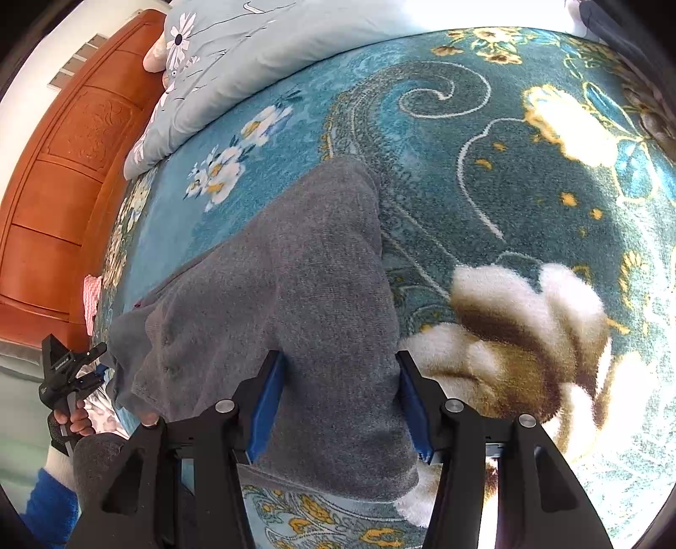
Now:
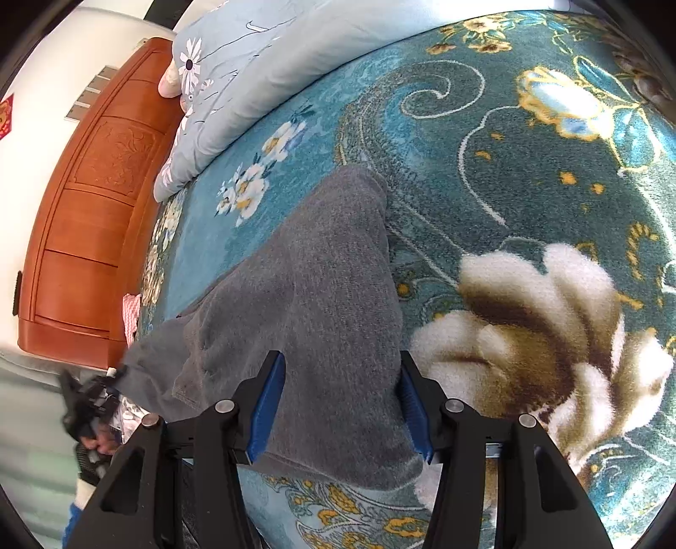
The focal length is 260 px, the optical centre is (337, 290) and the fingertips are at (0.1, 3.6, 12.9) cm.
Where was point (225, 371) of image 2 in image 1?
[188, 371]
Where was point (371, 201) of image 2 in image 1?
[369, 200]
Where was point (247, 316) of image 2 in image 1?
[213, 312]
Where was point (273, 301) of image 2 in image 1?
[245, 299]
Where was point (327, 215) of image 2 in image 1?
[320, 210]
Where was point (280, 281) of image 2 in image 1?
[254, 277]
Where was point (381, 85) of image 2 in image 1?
[379, 78]
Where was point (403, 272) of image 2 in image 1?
[390, 277]
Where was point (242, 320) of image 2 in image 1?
[208, 316]
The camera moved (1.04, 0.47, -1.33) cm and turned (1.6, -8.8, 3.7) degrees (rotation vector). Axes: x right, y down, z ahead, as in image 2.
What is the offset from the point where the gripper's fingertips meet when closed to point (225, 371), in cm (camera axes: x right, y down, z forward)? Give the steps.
Match in image 1: (188, 371)
Lens distortion: too large to triangulate
Depth ≈ 17.0 cm
Right of the camera ≈ -8.1 cm
Down from the camera ≈ 5.9 cm
Offset = (right, down, depth) − fingertips = (-8.1, 5.9, 17.0) − (0.1, 3.6, 12.9) = (-8.2, 2.3, 4.1) cm
Would closing now pinch that exact spot? no
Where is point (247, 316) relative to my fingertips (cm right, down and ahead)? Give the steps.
Match in image 1: (213, 312)
Lens distortion: too large to triangulate
Depth ≈ 16.5 cm
Right of the camera ≈ -6.0 cm
Down from the camera ≈ 1.7 cm
Offset = (right, down, depth) − fingertips = (-6.0, 1.7, 16.5) − (0.1, 3.6, 12.9) = (-6.1, -1.9, 3.6) cm
Would closing now pinch that exact spot? no
